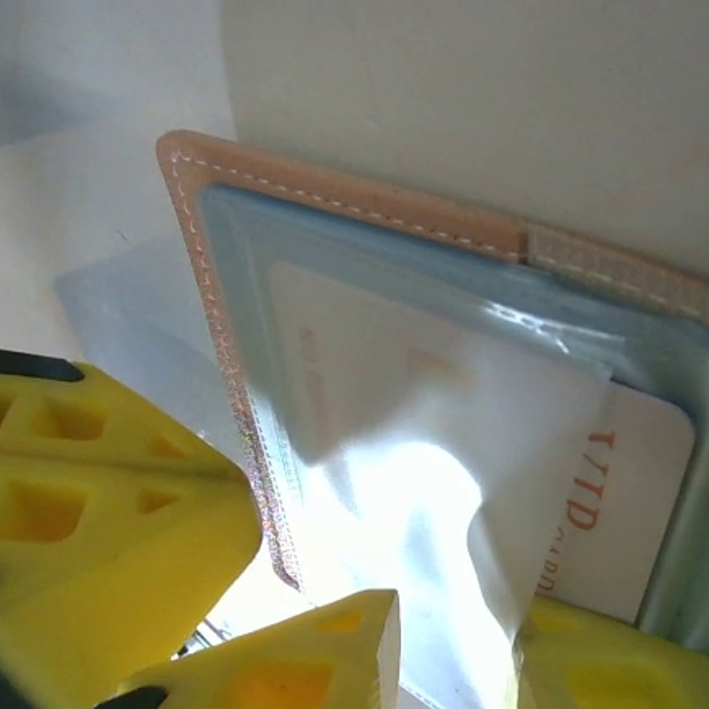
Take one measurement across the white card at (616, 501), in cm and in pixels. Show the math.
True size ≈ 1.1 cm
Opposite edges: (572, 487), (668, 519)
Size in the image = √((668 − 572)² + (519 − 487)²) = 101 px
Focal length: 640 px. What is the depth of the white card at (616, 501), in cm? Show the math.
Depth = focal length × true size ÷ size in the image = 640 × 1.1 ÷ 101 = 7.0 cm
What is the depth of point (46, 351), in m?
0.225
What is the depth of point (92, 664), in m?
0.086
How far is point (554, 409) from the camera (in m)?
0.069
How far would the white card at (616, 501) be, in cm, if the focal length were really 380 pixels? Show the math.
Depth = focal length × true size ÷ size in the image = 380 × 1.1 ÷ 101 = 4.1 cm
